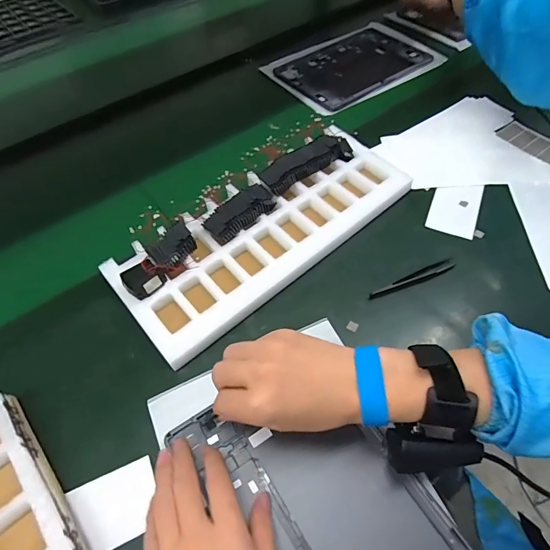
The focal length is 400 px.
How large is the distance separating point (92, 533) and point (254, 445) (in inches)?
5.87

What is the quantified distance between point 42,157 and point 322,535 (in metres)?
0.714

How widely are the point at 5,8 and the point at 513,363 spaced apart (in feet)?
4.310

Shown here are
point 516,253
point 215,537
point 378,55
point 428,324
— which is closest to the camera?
point 215,537

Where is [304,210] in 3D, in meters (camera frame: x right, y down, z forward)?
(0.038, -0.084, 0.513)

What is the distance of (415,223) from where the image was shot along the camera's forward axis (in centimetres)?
50.1

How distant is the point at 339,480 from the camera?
339 millimetres

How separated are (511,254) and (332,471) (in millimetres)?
321

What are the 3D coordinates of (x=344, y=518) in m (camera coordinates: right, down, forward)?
(0.057, 0.200, 0.324)

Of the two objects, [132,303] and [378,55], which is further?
[378,55]

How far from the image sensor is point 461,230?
49.2 cm

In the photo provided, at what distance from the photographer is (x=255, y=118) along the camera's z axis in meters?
0.808

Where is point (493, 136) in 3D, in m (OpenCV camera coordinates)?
(0.319, -0.202, 0.576)

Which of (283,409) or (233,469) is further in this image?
(233,469)

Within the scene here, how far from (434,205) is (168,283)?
1.153 feet

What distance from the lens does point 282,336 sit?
32.3cm

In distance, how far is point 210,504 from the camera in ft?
0.978

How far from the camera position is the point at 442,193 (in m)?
0.526

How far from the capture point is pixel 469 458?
12.29 inches

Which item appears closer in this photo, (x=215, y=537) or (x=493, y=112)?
(x=215, y=537)

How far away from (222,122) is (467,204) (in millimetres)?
518

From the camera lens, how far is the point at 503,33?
496mm

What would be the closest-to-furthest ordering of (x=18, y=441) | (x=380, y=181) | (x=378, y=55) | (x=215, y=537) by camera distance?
1. (x=215, y=537)
2. (x=18, y=441)
3. (x=380, y=181)
4. (x=378, y=55)
